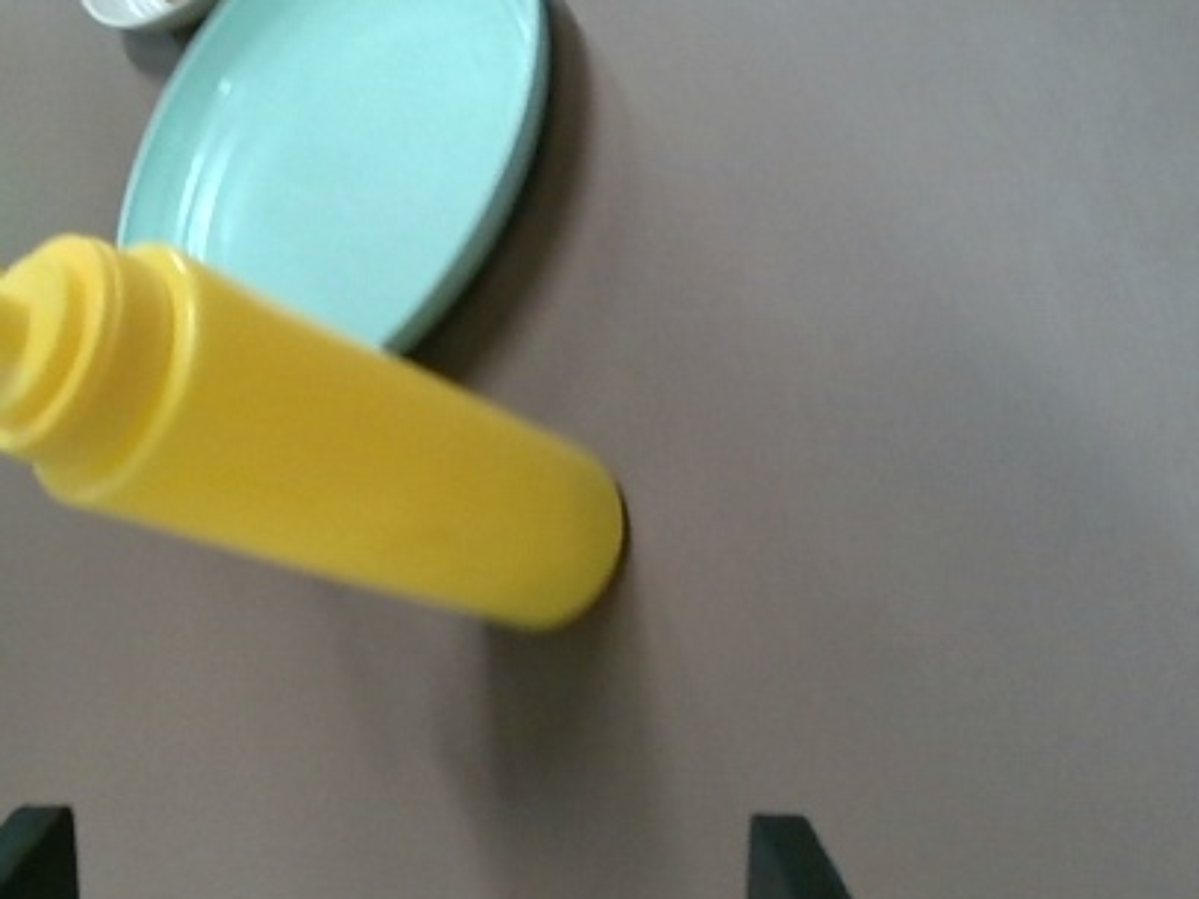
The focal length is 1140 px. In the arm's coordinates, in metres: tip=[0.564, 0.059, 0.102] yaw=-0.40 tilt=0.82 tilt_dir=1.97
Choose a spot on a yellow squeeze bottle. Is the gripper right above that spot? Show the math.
Yellow squeeze bottle: at (169, 402)
Where the gripper would land: (751, 862)
Offset right in the image: about -0.027 m
Offset up in the image: about 0.066 m
Image right, in the arm's axes = (cos(yaw), sin(yaw)) = (cos(-0.40), sin(-0.40)) = (0.921, -0.389)
Image up, in the arm's axes = (-sin(yaw), cos(yaw)) = (0.389, 0.921)
Move = offset right * image right + offset up * image up = -0.027 * (0.921, -0.389) + 0.066 * (0.389, 0.921) = (0.001, 0.071) m
New position = tip + move = (0.564, 0.059) + (0.001, 0.071) = (0.565, 0.130) m
Length of the move = sqrt(0.001^2 + 0.071^2) = 0.071 m
Lined up (within 0.02 m)? 0.071 >= 0.02, so no
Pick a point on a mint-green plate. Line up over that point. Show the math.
Mint-green plate: at (337, 145)
Where the gripper would land: (751, 862)
Offset right in the image: about -0.131 m
Offset up in the image: about 0.246 m
Image right, in the arm's axes = (cos(yaw), sin(yaw)) = (cos(-0.40), sin(-0.40)) = (0.921, -0.389)
Image up, in the arm's axes = (-sin(yaw), cos(yaw)) = (0.389, 0.921)
Move = offset right * image right + offset up * image up = -0.131 * (0.921, -0.389) + 0.246 * (0.389, 0.921) = (-0.025, 0.278) m
New position = tip + move = (0.564, 0.059) + (-0.025, 0.278) = (0.539, 0.337) m
Length of the move = sqrt((-0.025)^2 + 0.278^2) = 0.279 m
Already lined up (within 0.02 m)? 0.279 >= 0.02, so no
